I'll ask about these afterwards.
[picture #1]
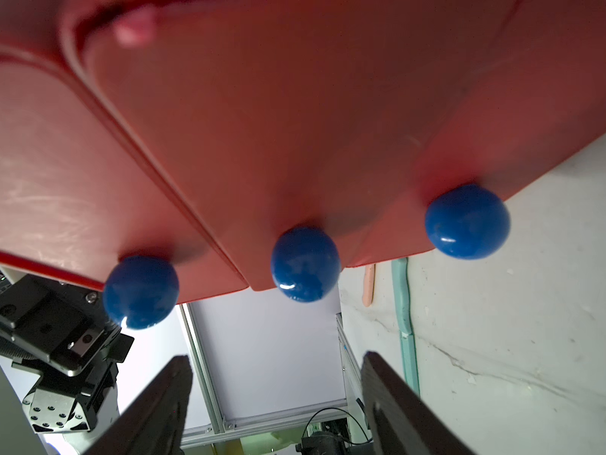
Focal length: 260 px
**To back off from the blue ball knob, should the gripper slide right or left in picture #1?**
Right

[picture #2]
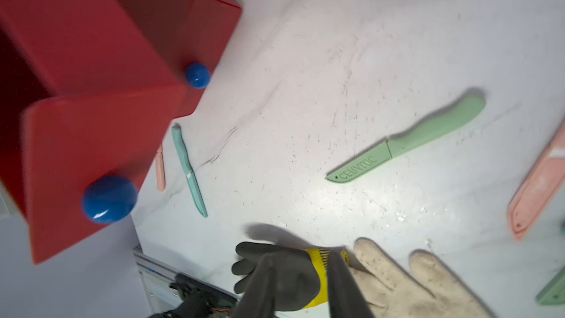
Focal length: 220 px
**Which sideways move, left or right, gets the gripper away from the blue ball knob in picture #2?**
Right

